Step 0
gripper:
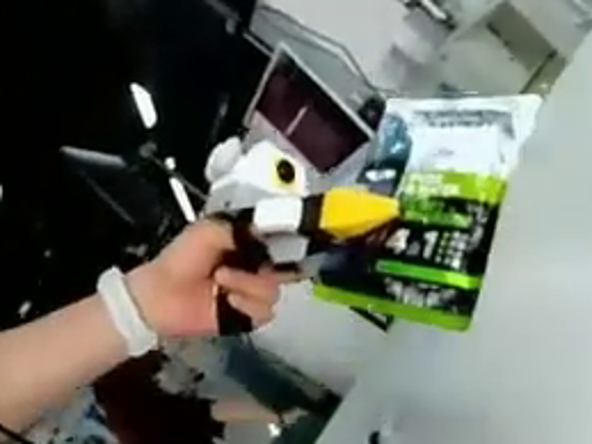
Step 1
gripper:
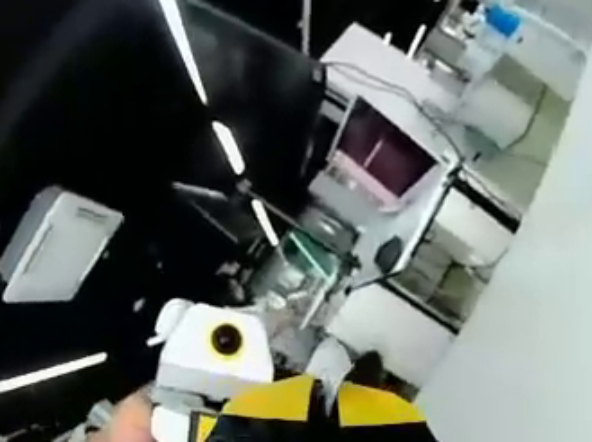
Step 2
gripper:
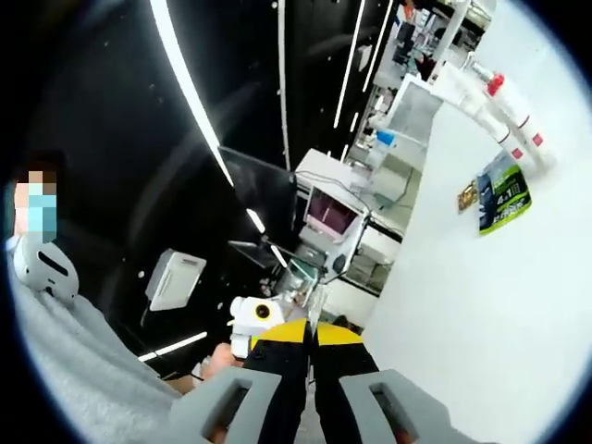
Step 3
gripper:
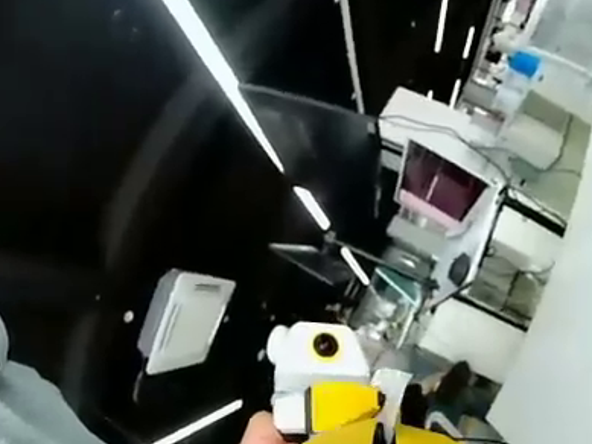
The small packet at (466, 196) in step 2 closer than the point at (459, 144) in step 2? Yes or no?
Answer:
Yes.
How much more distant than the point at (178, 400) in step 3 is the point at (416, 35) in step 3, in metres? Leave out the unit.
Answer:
0.92
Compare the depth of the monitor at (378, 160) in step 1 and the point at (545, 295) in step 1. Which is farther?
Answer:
monitor at (378, 160) in step 1
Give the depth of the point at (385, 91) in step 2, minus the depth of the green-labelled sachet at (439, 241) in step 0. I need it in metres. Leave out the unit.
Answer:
4.32
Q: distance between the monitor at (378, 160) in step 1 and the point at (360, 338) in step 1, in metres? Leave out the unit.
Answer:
1.11
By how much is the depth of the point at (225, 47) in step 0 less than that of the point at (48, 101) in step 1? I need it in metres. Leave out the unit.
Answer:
1.13
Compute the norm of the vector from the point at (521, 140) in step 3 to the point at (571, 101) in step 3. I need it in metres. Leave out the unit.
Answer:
0.92
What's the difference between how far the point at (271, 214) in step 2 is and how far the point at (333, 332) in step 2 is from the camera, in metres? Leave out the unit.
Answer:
0.97
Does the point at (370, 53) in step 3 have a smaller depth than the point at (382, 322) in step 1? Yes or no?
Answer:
No.
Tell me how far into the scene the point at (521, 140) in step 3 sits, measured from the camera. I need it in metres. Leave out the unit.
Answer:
2.77
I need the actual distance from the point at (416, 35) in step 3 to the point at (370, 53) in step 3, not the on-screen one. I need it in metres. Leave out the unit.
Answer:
1.25
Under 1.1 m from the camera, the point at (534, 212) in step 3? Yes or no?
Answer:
Yes.
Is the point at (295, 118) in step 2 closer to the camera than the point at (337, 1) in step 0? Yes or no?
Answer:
Yes.
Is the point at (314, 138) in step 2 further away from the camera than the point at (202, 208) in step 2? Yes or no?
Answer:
Yes.
